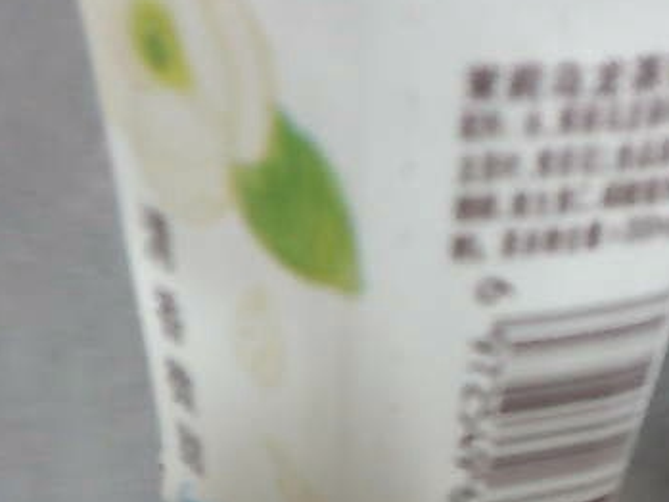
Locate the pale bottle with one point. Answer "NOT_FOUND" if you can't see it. x=445, y=286
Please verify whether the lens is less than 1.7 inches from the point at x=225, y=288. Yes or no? no
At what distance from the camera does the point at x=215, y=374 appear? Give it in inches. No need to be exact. approx. 3 inches
